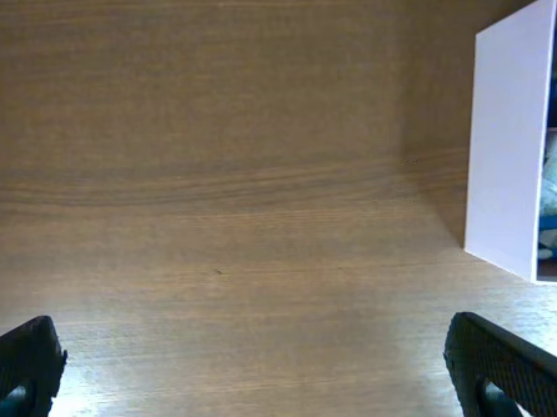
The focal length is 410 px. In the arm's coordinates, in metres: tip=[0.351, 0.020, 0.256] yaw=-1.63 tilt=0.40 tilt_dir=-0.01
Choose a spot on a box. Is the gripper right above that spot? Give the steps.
Box: at (516, 43)
Going straight down, the gripper lands at: (264, 212)
Gap right in the image ≈ 0.179 m
Gap up in the image ≈ 0.133 m
Image right, in the arm's axes = (cos(yaw), sin(yaw)) = (cos(-1.63), sin(-1.63)) = (-0.059, -0.998)
Image up, in the arm's axes = (-sin(yaw), cos(yaw)) = (0.998, -0.059)
Move = gap right × image right + gap up × image up = 0.179 × (-0.059, -0.998) + 0.133 × (0.998, -0.059) = (0.122, -0.186) m
Target = tip + move = (0.351, 0.020) + (0.122, -0.186) = (0.473, -0.166) m
Length of the move = √(0.122² + (-0.186)²) = 0.222 m
Lined up (within 0.02 m)? 0.222 ≥ 0.02, so no
